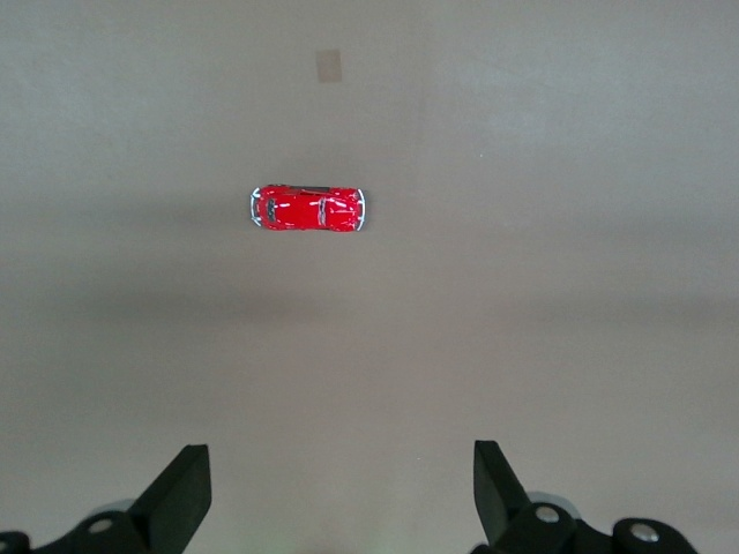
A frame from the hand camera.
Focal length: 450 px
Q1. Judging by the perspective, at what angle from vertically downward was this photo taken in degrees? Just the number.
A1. 17

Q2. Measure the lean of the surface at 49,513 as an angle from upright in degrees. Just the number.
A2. 90

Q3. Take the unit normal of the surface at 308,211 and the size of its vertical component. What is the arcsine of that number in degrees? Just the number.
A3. 88

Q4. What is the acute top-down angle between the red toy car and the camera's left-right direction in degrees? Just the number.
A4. 2

